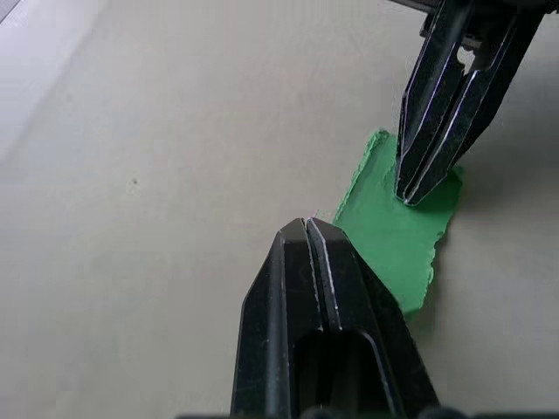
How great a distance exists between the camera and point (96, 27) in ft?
0.611

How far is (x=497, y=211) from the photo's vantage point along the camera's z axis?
129mm

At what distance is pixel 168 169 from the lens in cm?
14.0

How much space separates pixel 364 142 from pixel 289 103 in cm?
3.9

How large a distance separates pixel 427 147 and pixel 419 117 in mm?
11

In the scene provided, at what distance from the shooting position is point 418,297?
0.370ft

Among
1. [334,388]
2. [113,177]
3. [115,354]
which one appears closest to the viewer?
[334,388]

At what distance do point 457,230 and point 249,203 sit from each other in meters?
0.078

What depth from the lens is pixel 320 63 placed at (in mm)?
166

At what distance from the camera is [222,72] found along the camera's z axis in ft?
0.540

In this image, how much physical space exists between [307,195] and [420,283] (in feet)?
0.163

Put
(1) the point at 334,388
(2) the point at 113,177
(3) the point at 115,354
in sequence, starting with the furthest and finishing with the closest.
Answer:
(2) the point at 113,177 > (3) the point at 115,354 > (1) the point at 334,388

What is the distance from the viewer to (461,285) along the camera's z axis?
4.55 inches

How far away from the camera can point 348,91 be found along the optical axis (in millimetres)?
155

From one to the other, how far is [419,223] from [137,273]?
0.103 m

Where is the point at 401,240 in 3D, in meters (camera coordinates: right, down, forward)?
(0.044, 0.011, 0.123)

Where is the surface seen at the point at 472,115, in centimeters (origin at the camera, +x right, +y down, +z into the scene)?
(6.5, -3.1, 11.5)

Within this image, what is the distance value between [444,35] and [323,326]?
11.1 centimetres

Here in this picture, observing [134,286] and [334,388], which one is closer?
[334,388]

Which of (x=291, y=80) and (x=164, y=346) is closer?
(x=164, y=346)

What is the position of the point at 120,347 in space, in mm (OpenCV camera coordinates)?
(-50, 43, 107)

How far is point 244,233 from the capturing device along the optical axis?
0.125 m
